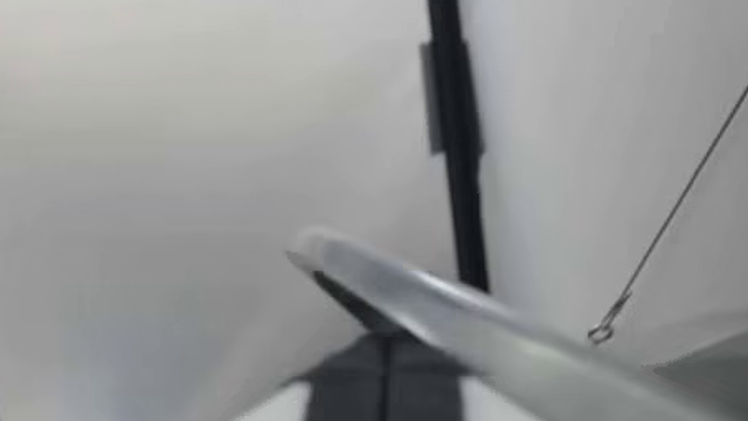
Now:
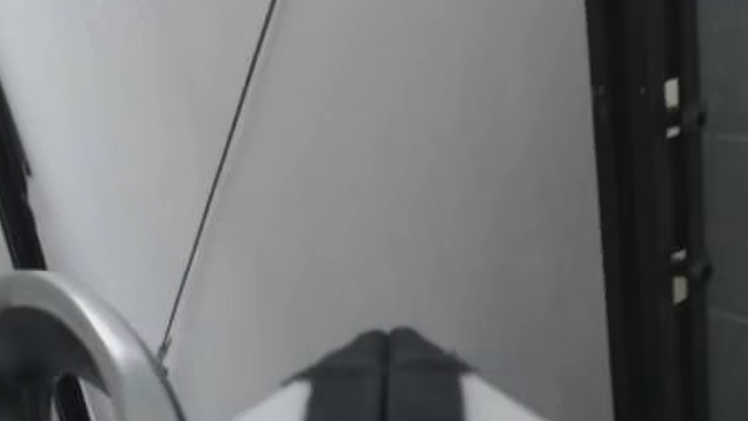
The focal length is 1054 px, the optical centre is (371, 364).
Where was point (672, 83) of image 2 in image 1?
out of view
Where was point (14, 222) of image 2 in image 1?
[462, 196]
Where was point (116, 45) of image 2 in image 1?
[624, 6]
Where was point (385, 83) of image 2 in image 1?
out of view
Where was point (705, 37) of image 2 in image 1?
out of view
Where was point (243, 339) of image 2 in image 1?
[721, 290]
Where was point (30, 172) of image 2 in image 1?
[485, 150]
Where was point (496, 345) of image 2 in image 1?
out of view
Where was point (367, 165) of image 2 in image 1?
out of view
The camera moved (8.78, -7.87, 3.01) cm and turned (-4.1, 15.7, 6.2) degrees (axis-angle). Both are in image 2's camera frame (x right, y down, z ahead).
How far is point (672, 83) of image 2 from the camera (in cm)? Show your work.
In image 1: out of view, so can't triangulate
Estimated depth: about 26.2 cm
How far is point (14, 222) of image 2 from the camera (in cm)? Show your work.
In image 1: (462, 196)
Lens distortion: small
Corrected for the turn = (462, 196) rotated by (4.1, -15.7, -6.2) degrees = (147, 121)
Disparity in x = 147 - 14 = 133 px
Pixels from centre = 147 - 371 = -224 px
Depth = (focal length * move right - pixels from centre * move ahead) / disparity = (1054 * 8.78 - (-224) * 3.01) / 133 = (9254.12 - (-674.24)) / 133 = 9928.36 / 133 = 74.6 cm
